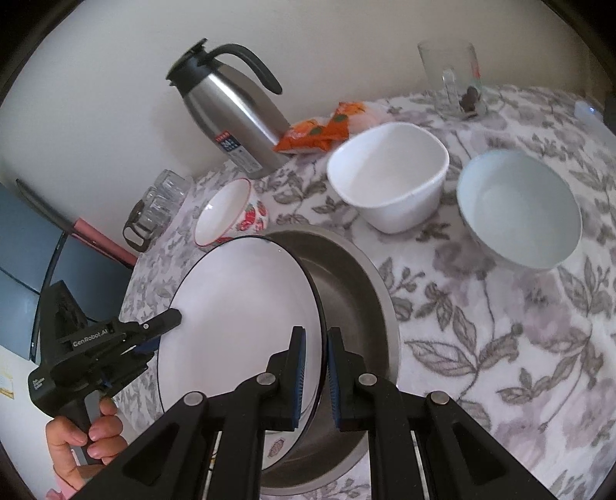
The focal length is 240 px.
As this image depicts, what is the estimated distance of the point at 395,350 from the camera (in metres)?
0.127

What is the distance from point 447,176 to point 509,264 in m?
0.140

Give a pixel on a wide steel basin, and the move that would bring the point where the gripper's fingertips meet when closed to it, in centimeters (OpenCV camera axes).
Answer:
[354, 284], offset (2.9, -2.7, 4.0)

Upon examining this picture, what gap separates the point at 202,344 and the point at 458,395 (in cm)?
22.8

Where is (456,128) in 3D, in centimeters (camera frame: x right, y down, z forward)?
(19.3, -19.1, 23.0)

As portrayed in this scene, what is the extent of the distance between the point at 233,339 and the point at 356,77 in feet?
1.570

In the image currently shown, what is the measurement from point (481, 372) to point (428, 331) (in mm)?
57

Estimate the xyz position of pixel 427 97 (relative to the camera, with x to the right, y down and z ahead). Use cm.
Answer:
(19.5, -29.2, 28.4)

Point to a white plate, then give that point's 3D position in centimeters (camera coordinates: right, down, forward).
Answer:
(239,315), at (-6.7, 4.0, 20.6)

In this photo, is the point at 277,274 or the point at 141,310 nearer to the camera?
the point at 277,274

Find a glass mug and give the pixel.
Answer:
[454,80]

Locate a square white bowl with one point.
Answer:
(388,173)

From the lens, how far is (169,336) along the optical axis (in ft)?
0.642

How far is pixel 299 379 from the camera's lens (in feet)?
0.271

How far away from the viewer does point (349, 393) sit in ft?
0.239

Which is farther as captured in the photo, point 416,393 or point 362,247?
point 362,247

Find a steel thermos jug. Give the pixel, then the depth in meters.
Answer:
(231, 115), 0.292 meters

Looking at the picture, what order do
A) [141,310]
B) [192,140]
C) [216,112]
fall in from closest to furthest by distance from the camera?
[216,112], [141,310], [192,140]

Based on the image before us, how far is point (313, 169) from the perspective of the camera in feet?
1.086

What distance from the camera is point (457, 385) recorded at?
0.138 m

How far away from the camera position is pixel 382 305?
0.140m

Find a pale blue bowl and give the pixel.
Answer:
[519, 207]

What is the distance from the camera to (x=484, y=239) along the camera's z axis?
0.125m
